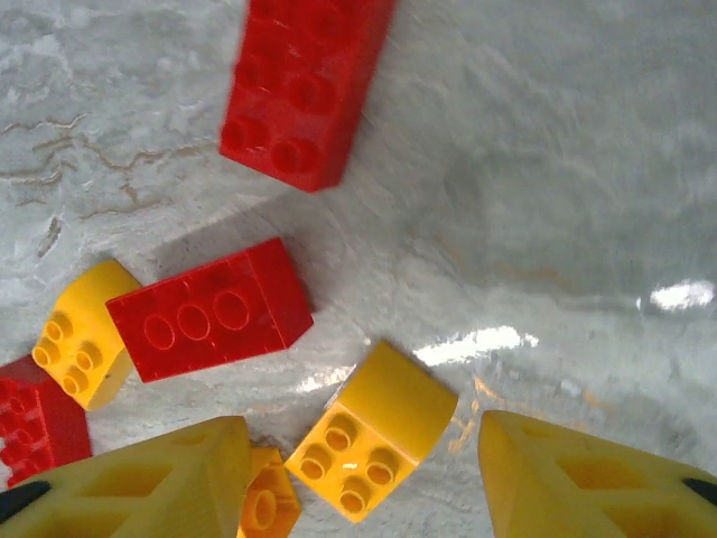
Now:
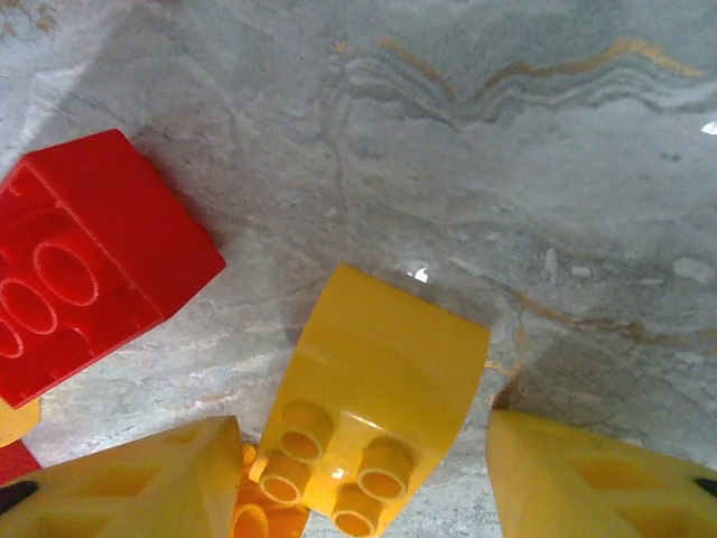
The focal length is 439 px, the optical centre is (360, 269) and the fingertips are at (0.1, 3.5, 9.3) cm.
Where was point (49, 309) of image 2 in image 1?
[208, 326]
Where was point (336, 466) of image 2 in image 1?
[351, 460]
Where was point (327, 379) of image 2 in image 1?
[362, 404]
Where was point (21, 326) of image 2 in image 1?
[181, 332]
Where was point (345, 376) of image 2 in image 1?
[373, 404]
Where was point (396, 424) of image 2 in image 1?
[395, 440]
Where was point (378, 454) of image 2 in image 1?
[381, 455]
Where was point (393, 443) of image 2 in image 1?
[391, 451]
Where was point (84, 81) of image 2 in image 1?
[264, 204]
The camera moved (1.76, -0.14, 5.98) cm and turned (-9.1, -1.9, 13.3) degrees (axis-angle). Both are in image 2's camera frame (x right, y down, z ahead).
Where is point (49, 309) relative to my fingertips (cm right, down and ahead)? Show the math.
Same point in image 1: (208, 326)
Lens distortion: small
Corrected for the turn = (208, 326) rotated by (9.1, 1.9, -13.3) degrees = (235, 287)
Shift in x = 235 − 49 = 186 px
Pixels from centre = 235 − 360 = -125 px
Depth = (focal length × move right − pixels from centre × move ahead) / shift = (439 × 1.76 − (-125) × 5.98) / 186 = (772.64 − (-747.5)) / 186 = 1520.14 / 186 = 8.2 cm
Right of the camera = (x − centre x) × depth / focal length = (49 − 360) × 8.2 / 439 = -5.8 cm
Down from the camera = (y − centre y) × depth / focal length = (309 − 269) × 8.2 / 439 = 0.7 cm
From the fingertips = (right, down, depth) − fingertips = (-5.8, 0.7, 8.2) − (0.1, 3.5, 9.3) = (-5.9, -2.8, -1.1) cm
Between the fingers? no
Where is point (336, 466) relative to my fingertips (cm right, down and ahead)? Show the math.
Same point in image 1: (351, 460)
Lens distortion: small
Corrected for the turn = (351, 460) rotated by (9.1, 1.9, -13.3) degrees = (400, 378)
Shift in y = 378 − 466 = -88 px
Pixels from centre = 378 − 269 = 109 px
Depth = (focal length × move down − pixels from centre × move ahead) / shift = (439 × (-0.14) − 109 × 5.98) / (-88) = (-61.46 − 651.82) / (-88) = -713.28 / (-88) = 8.1 cm
Right of the camera = (x − centre x) × depth / focal length = (336 − 360) × 8.1 / 439 = -0.4 cm
Down from the camera = (y − centre y) × depth / focal length = (466 − 269) × 8.1 / 439 = 3.6 cm
From the fingertips = (right, down, depth) − fingertips = (-0.4, 3.6, 8.1) − (0.1, 3.5, 9.3) = (-0.5, 0.1, -1.2) cm
Between the fingers? yes
